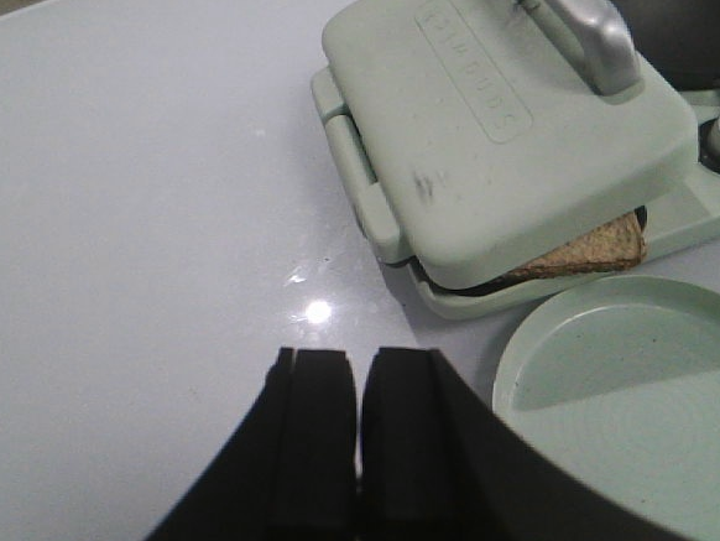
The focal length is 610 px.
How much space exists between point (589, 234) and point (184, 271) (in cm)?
29.8

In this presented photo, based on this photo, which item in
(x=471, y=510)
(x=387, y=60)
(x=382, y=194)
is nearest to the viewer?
(x=471, y=510)

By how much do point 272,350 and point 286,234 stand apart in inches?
3.86

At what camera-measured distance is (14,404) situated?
0.444m

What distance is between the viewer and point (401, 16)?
1.391 ft

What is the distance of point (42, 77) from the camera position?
2.082 ft

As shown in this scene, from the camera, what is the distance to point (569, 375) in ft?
1.242

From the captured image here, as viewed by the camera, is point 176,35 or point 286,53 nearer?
point 286,53

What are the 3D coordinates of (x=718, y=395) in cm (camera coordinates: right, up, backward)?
(20.9, -7.3, -35.8)

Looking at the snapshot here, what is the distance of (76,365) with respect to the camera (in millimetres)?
451

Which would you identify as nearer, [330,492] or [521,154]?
[330,492]

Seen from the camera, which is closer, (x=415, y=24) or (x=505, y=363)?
(x=505, y=363)

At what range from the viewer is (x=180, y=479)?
0.395 metres

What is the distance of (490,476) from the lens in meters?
0.075

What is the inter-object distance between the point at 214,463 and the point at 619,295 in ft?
1.184

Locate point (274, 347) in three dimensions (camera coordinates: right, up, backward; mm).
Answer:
(-60, -54, -431)

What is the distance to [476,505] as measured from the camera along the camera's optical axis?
74mm

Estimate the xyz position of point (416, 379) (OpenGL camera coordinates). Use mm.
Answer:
(10, -19, -107)

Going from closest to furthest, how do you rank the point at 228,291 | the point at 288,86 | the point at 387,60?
1. the point at 387,60
2. the point at 228,291
3. the point at 288,86

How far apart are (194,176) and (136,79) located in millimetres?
157

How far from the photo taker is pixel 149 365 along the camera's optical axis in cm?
44.0

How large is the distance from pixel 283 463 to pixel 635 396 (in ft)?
1.102

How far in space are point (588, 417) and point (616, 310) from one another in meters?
0.074
